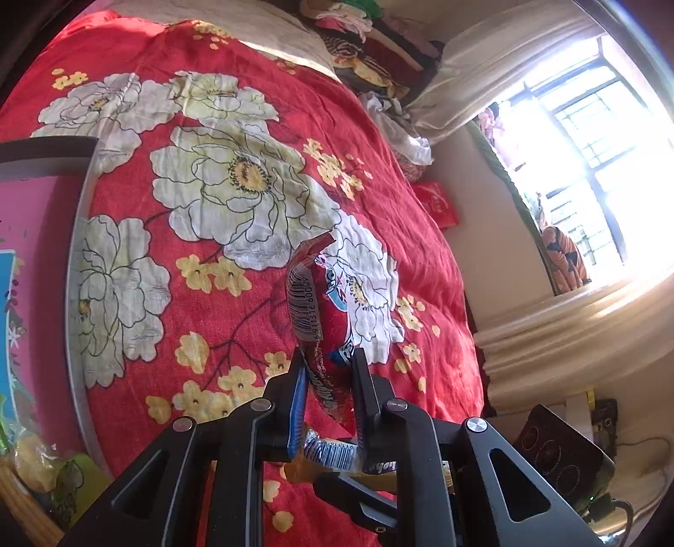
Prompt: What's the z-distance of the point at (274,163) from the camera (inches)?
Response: 9.0 in or so.

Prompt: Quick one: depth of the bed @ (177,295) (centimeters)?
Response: Maybe 13.9 cm.

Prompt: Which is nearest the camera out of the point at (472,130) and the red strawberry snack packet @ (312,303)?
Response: It's the red strawberry snack packet @ (312,303).

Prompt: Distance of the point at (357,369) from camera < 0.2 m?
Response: Yes

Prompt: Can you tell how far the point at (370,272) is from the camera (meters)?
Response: 0.247 m from the camera.

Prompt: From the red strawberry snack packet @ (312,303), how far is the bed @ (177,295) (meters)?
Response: Straight line: 0.097 m.

